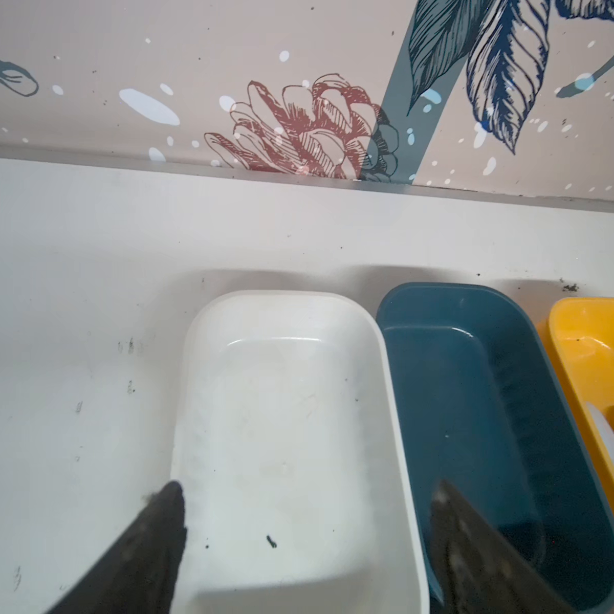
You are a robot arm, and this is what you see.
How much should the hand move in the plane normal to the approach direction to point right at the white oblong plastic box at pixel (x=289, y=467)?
Move the gripper 14 mm to the left and 164 mm down.
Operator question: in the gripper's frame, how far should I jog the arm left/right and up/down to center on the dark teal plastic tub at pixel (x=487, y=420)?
To line the gripper up with the dark teal plastic tub at pixel (x=487, y=420) in its own frame, it should move 182 mm to the right and 169 mm down.
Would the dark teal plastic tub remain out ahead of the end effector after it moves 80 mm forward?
Yes
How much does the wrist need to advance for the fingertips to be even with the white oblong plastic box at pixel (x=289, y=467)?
Around 140 mm forward.
